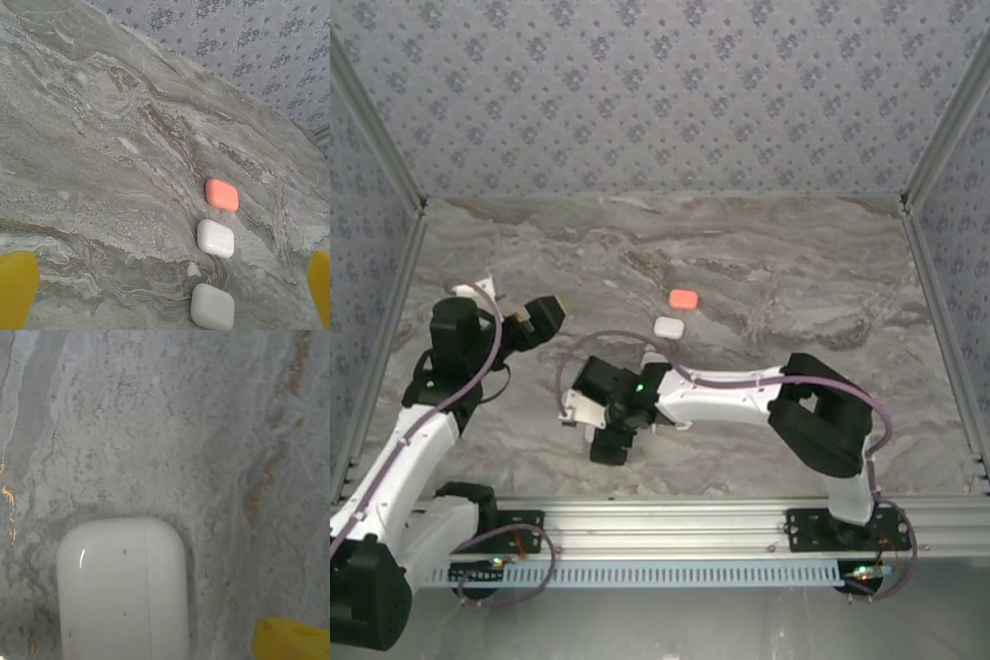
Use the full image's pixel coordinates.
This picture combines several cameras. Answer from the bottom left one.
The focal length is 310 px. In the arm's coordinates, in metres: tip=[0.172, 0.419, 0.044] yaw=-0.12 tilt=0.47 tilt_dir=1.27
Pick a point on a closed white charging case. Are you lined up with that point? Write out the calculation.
Closed white charging case: at (123, 600)
Spot straight below the gripper: (122, 629)
Error right in the image ≈ 0.001 m
Error up in the image ≈ 0.009 m
Image right, in the arm's axes = (cos(yaw), sin(yaw)) = (cos(-0.12), sin(-0.12)) = (0.993, -0.120)
Image up, in the arm's axes = (-sin(yaw), cos(yaw)) = (0.120, 0.993)
Move = error right · image right + error up · image up = 0.001 · (0.993, -0.120) + 0.009 · (0.120, 0.993) = (0.002, 0.009) m
Target = tip + move = (0.172, 0.419) + (0.002, 0.009) = (0.174, 0.428) m
Length of the move = √(0.002² + 0.009²) = 0.009 m
Lined up (within 0.02 m)? 0.009 < 0.02, so yes
